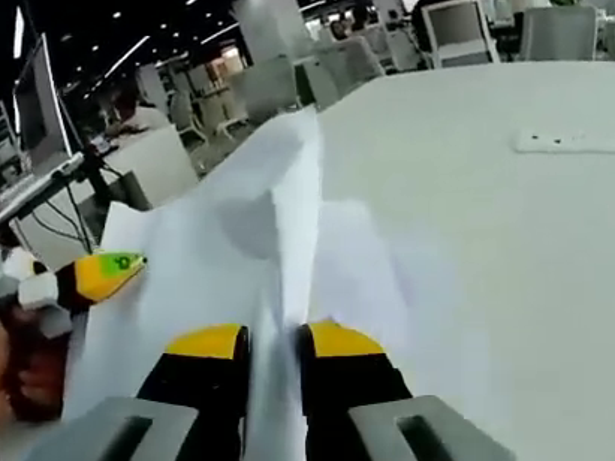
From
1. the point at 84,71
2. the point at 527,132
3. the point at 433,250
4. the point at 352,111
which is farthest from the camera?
the point at 84,71

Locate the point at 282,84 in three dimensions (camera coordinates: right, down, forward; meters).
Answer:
(-0.169, -1.039, 2.077)

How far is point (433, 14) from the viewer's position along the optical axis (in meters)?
1.579

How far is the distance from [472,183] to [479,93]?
0.356 m

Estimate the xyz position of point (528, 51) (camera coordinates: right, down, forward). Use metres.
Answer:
(0.885, -0.629, 0.842)

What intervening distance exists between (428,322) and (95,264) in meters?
0.266

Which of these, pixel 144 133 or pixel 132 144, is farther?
pixel 144 133

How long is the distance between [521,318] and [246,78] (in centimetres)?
248.1

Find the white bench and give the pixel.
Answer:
[542,255]

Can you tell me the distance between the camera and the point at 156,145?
1720 mm

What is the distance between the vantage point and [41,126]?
0.442m

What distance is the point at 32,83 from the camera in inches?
15.90

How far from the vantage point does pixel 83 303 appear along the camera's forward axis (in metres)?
0.219

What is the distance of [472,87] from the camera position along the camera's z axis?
562 mm

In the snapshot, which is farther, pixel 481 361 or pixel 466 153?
pixel 466 153

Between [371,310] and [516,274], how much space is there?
107 millimetres

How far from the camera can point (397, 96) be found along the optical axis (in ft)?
2.162

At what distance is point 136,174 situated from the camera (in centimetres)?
164.0
